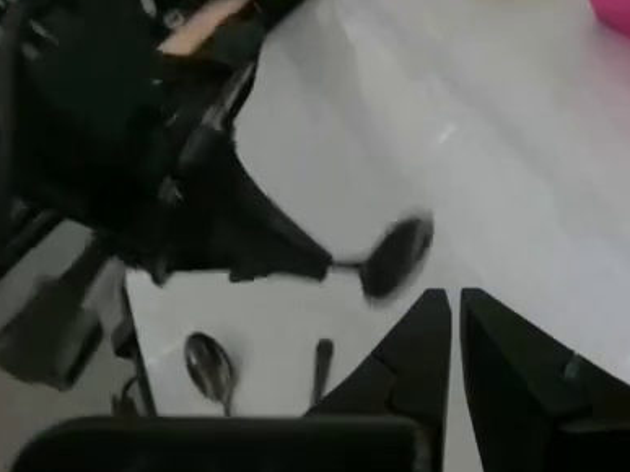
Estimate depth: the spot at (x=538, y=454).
6.0 centimetres, roughly.

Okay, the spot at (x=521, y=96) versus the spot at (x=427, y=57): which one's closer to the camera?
The spot at (x=521, y=96) is in front.

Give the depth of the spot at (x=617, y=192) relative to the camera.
About 37.8 centimetres.

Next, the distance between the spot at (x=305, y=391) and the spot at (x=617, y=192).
My estimate is 30.8 centimetres.

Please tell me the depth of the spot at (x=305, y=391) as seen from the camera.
46.9 centimetres or so.

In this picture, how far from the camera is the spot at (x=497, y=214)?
I'd say 43.0 centimetres.

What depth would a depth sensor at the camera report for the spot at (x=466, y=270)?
It's about 42.6 centimetres away.

